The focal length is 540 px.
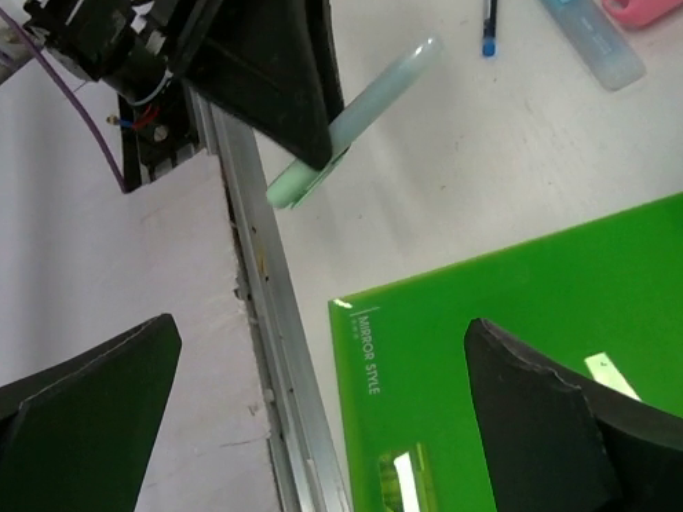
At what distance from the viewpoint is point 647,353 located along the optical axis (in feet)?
0.924

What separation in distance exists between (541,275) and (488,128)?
0.118 meters

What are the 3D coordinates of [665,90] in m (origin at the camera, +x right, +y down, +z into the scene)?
(0.199, -0.102, 0.330)

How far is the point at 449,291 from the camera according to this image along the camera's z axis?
0.349 m

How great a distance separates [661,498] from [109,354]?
99 mm

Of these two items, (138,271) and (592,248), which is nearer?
(592,248)

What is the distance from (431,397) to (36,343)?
0.439 meters

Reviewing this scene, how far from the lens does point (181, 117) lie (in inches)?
22.10

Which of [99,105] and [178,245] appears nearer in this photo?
[178,245]

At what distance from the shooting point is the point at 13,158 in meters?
0.736

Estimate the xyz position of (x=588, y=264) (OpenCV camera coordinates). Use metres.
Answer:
(0.145, 0.005, 0.314)

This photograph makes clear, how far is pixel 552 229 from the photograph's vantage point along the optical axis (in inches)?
13.10

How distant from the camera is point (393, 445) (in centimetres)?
32.6

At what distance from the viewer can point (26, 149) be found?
2.381ft

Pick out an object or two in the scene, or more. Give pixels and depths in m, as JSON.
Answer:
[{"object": "blue highlighter", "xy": [588, 22], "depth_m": 0.357}]

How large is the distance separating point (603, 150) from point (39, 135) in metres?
0.692

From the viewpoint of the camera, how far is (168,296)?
1.567 ft

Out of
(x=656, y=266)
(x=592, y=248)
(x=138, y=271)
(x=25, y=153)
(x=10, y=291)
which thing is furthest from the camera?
(x=25, y=153)
